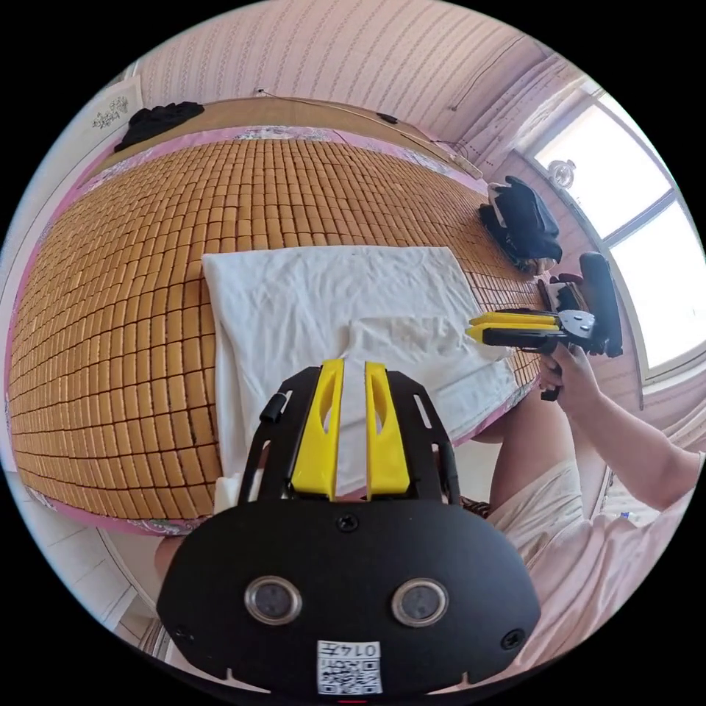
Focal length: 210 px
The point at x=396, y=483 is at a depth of 0.06 m.
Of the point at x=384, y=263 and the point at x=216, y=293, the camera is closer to the point at x=216, y=293.
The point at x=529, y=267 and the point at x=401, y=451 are 0.86 m apart.
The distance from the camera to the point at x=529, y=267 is 0.55 m.
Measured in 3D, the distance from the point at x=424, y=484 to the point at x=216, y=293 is 0.28 m.
